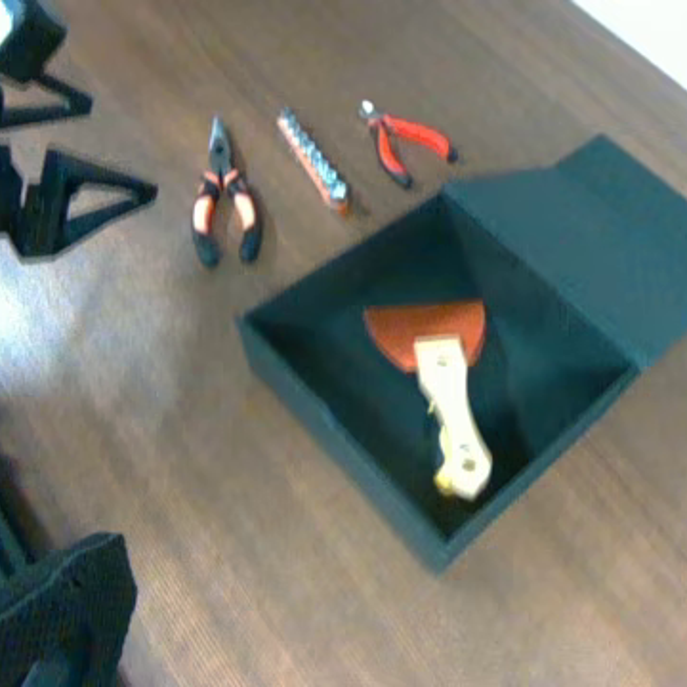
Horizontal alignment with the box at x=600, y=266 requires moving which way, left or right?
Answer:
right
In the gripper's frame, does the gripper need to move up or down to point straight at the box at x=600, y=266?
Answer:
down
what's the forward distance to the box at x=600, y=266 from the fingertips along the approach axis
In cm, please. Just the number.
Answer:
39.6
